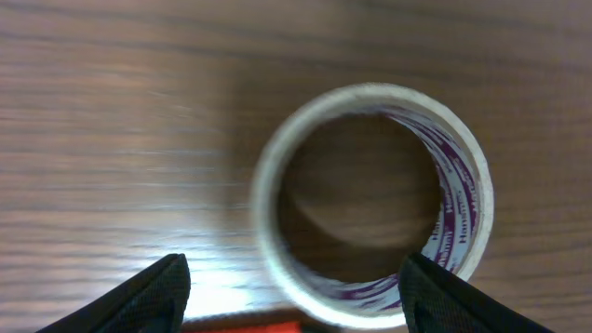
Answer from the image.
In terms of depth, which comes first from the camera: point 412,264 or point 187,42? point 412,264
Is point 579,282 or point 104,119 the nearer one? point 104,119
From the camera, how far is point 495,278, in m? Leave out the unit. 0.140
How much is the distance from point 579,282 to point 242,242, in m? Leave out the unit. 0.160
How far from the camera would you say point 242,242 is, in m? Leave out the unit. 0.130
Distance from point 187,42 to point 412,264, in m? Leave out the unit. 0.118
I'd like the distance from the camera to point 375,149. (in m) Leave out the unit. 0.133
